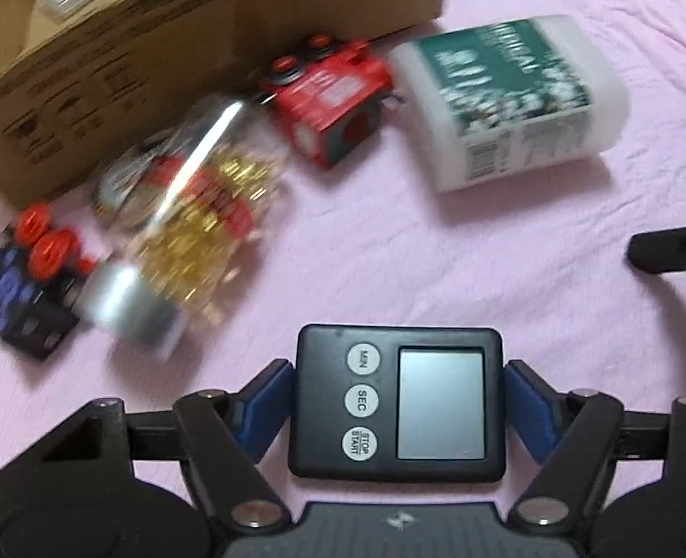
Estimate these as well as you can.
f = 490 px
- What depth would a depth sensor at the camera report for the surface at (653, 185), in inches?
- 7.2 in.
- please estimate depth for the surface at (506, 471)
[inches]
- 5.7 in.
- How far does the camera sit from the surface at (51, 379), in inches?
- 6.8 in.
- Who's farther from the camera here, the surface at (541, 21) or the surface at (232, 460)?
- The surface at (541, 21).
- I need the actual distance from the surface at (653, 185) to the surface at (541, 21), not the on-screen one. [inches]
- 3.5 in.
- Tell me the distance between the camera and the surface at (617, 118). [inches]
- 6.3 in.
